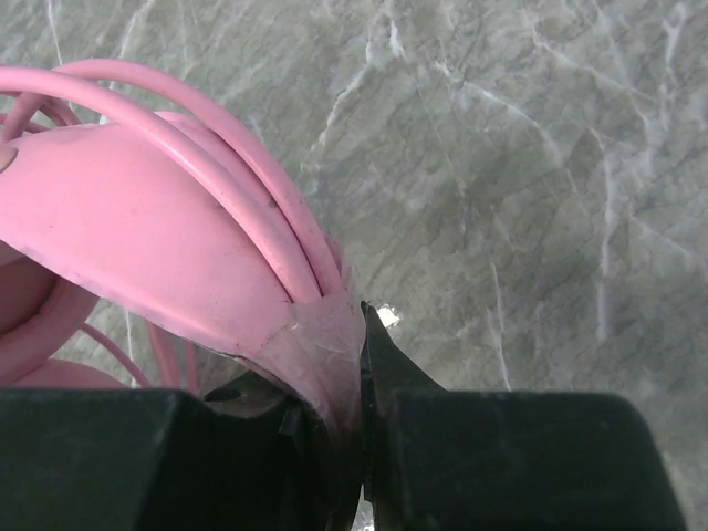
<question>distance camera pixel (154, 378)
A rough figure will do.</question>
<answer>Maybe 27 centimeters.</answer>
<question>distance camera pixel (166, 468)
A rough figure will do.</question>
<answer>Maybe 3 centimeters.</answer>
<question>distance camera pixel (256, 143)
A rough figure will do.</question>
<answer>Maybe 9 centimeters.</answer>
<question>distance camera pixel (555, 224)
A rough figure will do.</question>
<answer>Maybe 20 centimeters.</answer>
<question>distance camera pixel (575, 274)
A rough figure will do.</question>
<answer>Maybe 20 centimeters.</answer>
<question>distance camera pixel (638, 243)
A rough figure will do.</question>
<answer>Maybe 19 centimeters.</answer>
